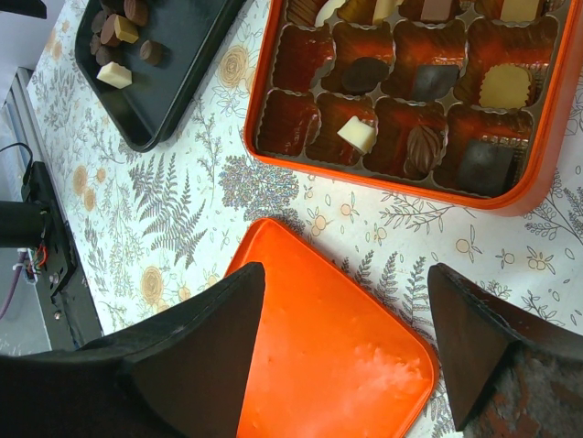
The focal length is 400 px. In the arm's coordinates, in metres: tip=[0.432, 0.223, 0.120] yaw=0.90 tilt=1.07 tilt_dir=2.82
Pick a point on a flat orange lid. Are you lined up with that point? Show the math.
Flat orange lid: at (322, 355)
Where the gripper would land, going straight down: (445, 266)
Error right in the image ≈ -0.093 m
Error up in the image ≈ -0.065 m
Image right, in the arm's axes = (cos(yaw), sin(yaw)) = (cos(0.90), sin(0.90)) = (0.622, 0.783)
Image up, in the arm's axes = (-sin(yaw), cos(yaw)) = (-0.783, 0.622)
Move = error right * image right + error up * image up = -0.093 * (0.622, 0.783) + (-0.065) * (-0.783, 0.622) = (-0.007, -0.113) m
Goal = tip + move = (0.432, 0.223) + (-0.007, -0.113) = (0.425, 0.110) m
Length of the move = sqrt((-0.007)^2 + (-0.113)^2) = 0.113 m
Lined up (within 0.02 m)? 0.113 >= 0.02, so no
